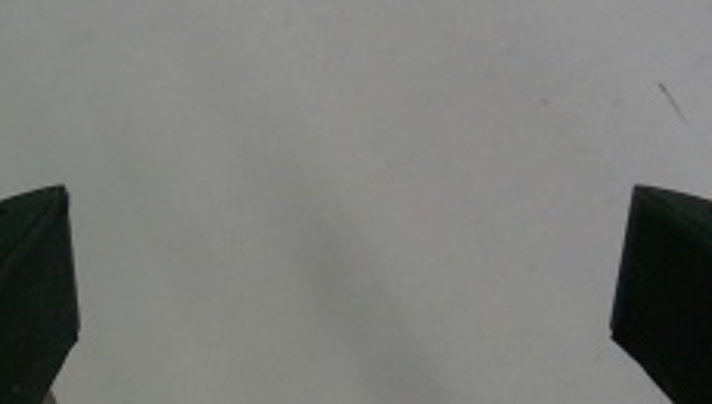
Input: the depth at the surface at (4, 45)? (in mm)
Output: 246 millimeters
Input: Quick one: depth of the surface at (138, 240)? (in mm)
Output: 237 millimeters
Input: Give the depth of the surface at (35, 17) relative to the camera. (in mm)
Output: 248 millimeters
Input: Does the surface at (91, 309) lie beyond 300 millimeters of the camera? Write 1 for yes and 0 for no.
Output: 0
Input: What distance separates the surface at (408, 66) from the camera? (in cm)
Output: 24.6 centimeters
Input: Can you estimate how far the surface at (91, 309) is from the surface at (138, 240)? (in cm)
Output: 2.9 centimeters
